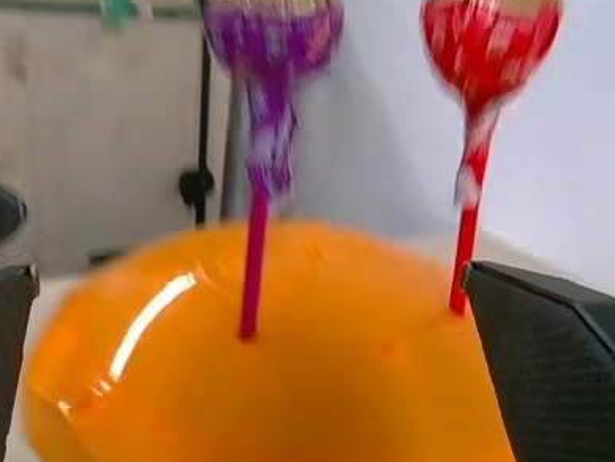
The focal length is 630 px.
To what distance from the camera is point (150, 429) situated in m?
0.126

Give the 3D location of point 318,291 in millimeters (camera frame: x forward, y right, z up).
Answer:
(155, 2, -15)

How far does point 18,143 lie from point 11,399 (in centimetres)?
101.7

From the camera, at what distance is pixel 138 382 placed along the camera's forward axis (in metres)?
0.133

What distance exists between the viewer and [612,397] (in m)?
0.072

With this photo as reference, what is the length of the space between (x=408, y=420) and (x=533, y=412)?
46 millimetres

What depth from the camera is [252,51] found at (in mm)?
120

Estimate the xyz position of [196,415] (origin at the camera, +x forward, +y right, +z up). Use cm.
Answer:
(12.7, -2.3, -3.8)

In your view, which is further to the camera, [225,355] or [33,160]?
[33,160]

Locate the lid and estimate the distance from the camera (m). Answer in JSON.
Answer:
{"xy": [293, 399], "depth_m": 0.129}

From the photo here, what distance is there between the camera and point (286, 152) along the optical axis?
0.130 meters

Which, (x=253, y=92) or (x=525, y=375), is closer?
(x=525, y=375)

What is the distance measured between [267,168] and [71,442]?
0.073m

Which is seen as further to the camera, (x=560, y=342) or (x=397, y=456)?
(x=397, y=456)

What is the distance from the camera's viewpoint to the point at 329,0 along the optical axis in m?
0.123

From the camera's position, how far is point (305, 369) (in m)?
0.135

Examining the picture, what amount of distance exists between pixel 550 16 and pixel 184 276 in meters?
0.103

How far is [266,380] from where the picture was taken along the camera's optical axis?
0.132m
